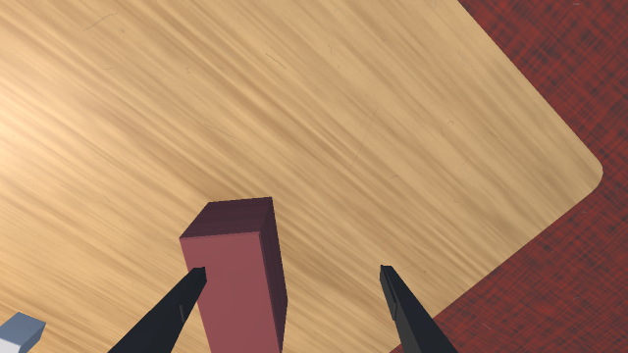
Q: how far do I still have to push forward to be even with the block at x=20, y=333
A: approx. 3.4 centimeters
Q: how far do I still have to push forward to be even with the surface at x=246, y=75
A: approx. 4.4 centimeters
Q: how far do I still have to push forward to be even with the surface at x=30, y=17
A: approx. 4.4 centimeters
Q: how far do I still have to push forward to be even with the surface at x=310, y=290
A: approx. 4.6 centimeters
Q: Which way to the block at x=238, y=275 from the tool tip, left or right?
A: left
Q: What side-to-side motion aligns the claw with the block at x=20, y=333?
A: left 17.8 centimeters
